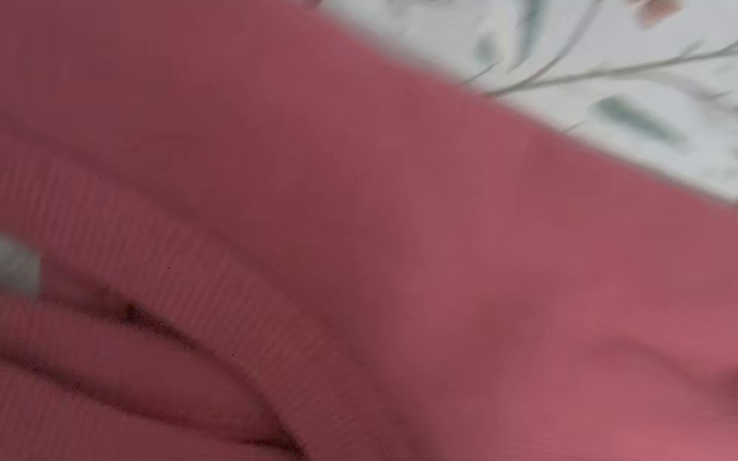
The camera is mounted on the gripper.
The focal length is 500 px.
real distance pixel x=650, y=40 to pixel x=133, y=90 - 0.124 metres
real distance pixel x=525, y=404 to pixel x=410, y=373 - 0.030 metres
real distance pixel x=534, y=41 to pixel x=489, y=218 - 0.042 metres
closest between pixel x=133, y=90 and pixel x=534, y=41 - pixel x=133, y=90
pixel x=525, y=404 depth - 0.118 metres
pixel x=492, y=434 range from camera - 0.114 metres
